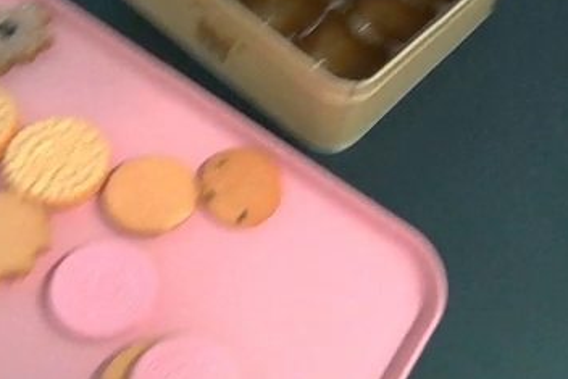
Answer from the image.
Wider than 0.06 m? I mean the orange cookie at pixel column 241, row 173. Nope.
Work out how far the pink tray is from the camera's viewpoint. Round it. 0.33 m.
